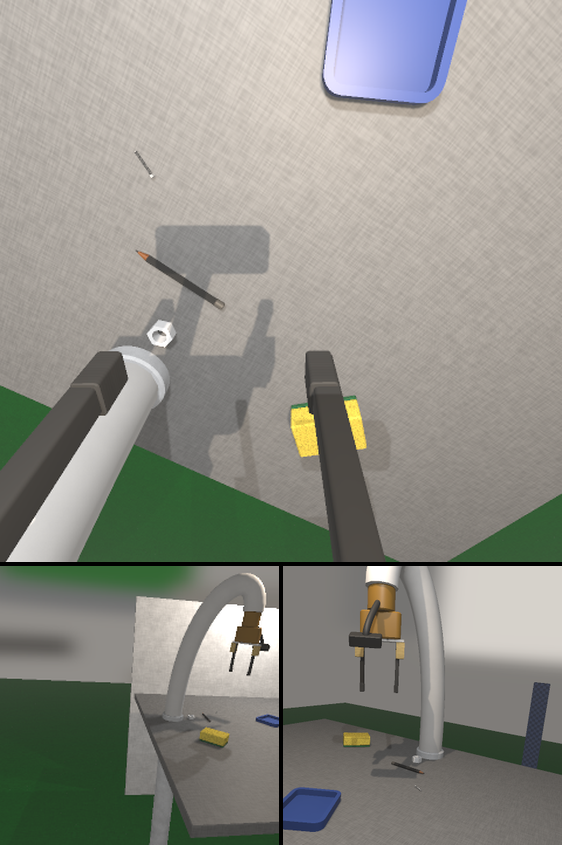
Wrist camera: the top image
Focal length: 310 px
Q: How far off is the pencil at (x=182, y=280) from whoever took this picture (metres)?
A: Roughly 0.33 metres.
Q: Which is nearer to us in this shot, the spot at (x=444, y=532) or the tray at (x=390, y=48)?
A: The nearer one is the tray at (x=390, y=48).
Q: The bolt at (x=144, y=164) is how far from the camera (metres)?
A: Close to 0.29 metres.
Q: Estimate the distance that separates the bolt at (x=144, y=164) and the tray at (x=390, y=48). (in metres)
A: Close to 0.23 metres.
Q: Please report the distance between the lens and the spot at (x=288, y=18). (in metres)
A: Depth: 0.25 metres.
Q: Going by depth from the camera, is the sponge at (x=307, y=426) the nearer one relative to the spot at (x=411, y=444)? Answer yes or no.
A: yes
